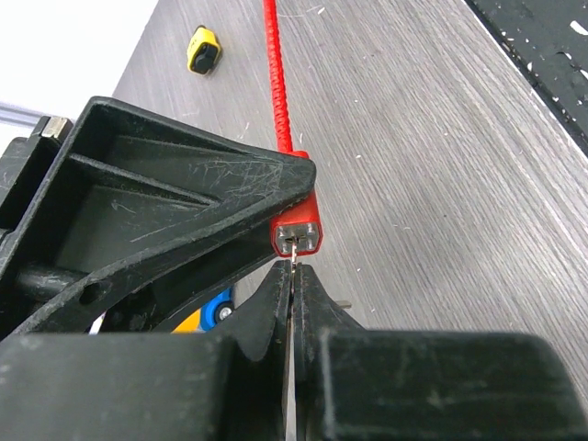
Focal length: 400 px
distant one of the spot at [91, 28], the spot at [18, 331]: the spot at [91, 28]
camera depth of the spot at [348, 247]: 13 inches
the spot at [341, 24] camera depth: 14 inches
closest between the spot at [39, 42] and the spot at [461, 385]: the spot at [461, 385]
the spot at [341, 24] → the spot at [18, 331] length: 14 inches
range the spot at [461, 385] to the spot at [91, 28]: 34 inches
